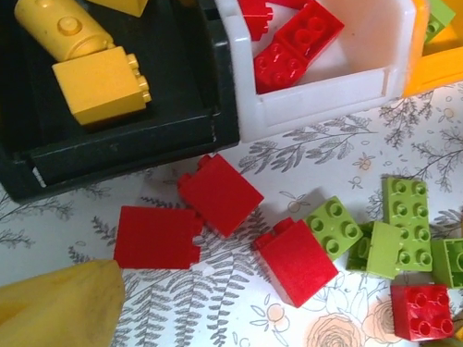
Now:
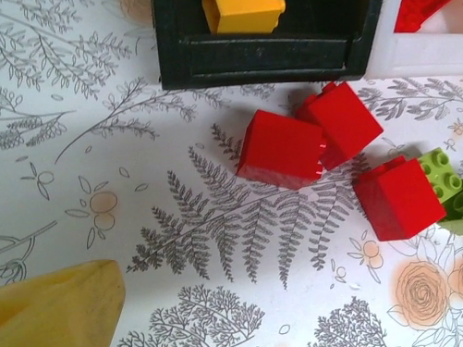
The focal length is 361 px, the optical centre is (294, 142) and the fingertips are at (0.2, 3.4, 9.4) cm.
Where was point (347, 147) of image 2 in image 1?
[224, 225]
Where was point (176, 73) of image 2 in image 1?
[24, 190]
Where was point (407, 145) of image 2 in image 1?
[308, 194]
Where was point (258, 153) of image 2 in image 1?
[127, 252]
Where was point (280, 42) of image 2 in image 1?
[134, 133]
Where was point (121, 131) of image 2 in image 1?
out of view
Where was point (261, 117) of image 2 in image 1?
[126, 213]
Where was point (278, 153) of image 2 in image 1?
[147, 249]
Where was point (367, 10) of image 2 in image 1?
[218, 85]
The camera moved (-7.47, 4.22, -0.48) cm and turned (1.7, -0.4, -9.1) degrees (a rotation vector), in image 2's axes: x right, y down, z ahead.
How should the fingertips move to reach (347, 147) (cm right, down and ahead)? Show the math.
In image 1: (224, 225)
Lens distortion: small
With the camera's turn undone = (224, 225) rotated by (-1.7, 0.4, 9.1) degrees = (213, 224)
Parallax in x = 213 - 347 = -134 px
Pixels from centre = 213 - 294 = -81 px
Depth = (focal length * move right - pixels from centre * move ahead) / parallax = (361 * (-7.47) - (-81) * (-0.48)) / (-134) = (-2696.67 - 38.88) / (-134) = -2735.55 / (-134) = 20.4 cm
Right of the camera = (x - centre x) * depth / focal length = (347 - 294) * 20.4 / 361 = 3.0 cm
Down from the camera = (y - centre y) * depth / focal length = (147 - 142) * 20.4 / 361 = 0.3 cm
From the fingertips = (right, down, depth) - fingertips = (3.0, 0.3, 20.4) - (0.2, 3.4, 9.4) = (2.8, -3.1, 11.0) cm
Is that point where the fingertips would close? no
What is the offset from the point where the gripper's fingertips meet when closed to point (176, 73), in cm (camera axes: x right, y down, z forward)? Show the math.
In image 1: (24, 190)
Lens distortion: small
With the camera's turn undone = (24, 190) rotated by (-1.7, 0.4, 9.1) degrees = (22, 158)
Parallax in x = 22 - 176 = -154 px
Pixels from centre = 22 - 294 = -272 px
Depth = (focal length * move right - pixels from centre * move ahead) / parallax = (361 * (-7.47) - (-272) * (-0.48)) / (-154) = (-2696.67 - 130.56) / (-154) = -2827.23 / (-154) = 18.4 cm
Right of the camera = (x - centre x) * depth / focal length = (176 - 294) * 18.4 / 361 = -6.0 cm
Down from the camera = (y - centre y) * depth / focal length = (73 - 142) * 18.4 / 361 = -3.5 cm
From the fingertips = (right, down, depth) - fingertips = (-6.0, -3.5, 18.4) - (0.2, 3.4, 9.4) = (-6.2, -6.9, 9.0) cm
Is that point where the fingertips would close? no
